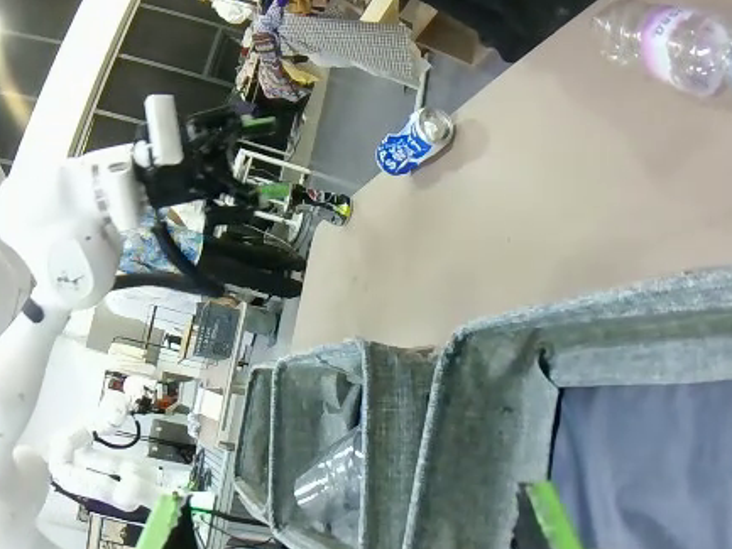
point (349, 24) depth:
275.6 centimetres.
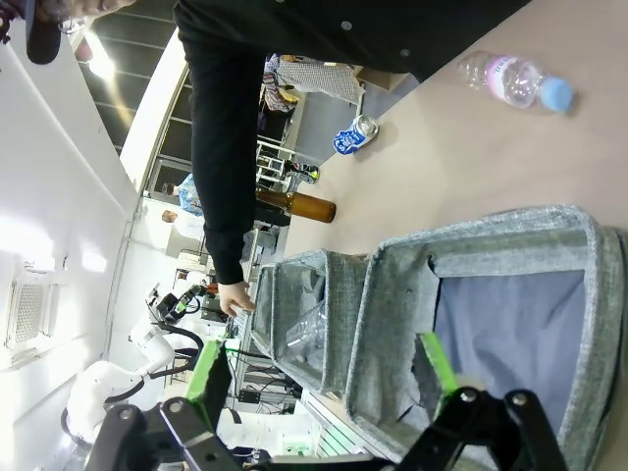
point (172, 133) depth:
583.1 centimetres.
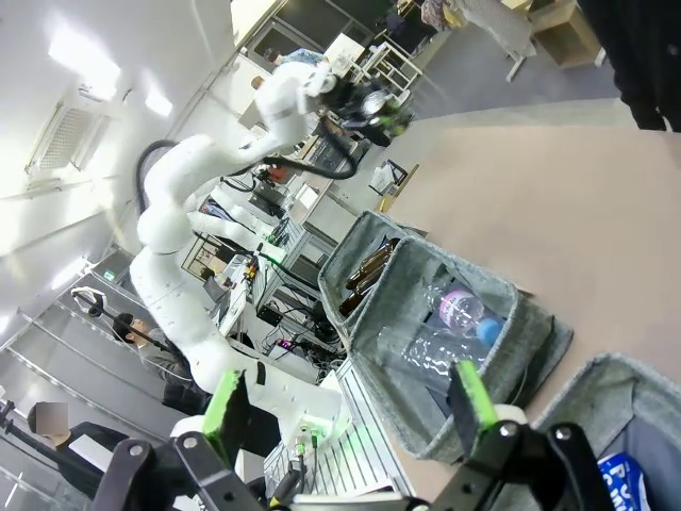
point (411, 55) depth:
505.3 centimetres.
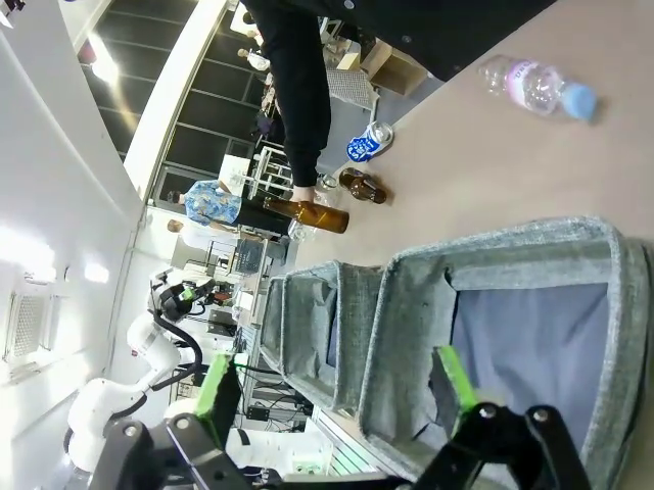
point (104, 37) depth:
484.6 centimetres.
